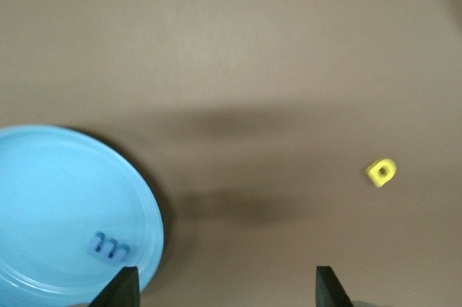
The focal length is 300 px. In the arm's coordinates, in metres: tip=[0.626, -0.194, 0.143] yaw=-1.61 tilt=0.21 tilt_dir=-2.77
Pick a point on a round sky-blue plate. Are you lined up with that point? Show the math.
Round sky-blue plate: at (50, 209)
Spot straight below the gripper: (224, 181)
Offset right in the image: about -0.168 m
Offset up in the image: about -0.017 m
Image right, in the arm's axes = (cos(yaw), sin(yaw)) = (cos(-1.61), sin(-1.61)) = (-0.039, -0.999)
Image up, in the arm's axes = (-sin(yaw), cos(yaw)) = (0.999, -0.039)
Move = offset right * image right + offset up * image up = -0.168 * (-0.039, -0.999) + (-0.017) * (0.999, -0.039) = (-0.010, 0.168) m
Goal = tip + move = (0.626, -0.194) + (-0.010, 0.168) = (0.616, -0.026) m
Length of the move = sqrt((-0.010)^2 + 0.168^2) = 0.168 m
Lined up (within 0.02 m)? 0.168 >= 0.02, so no
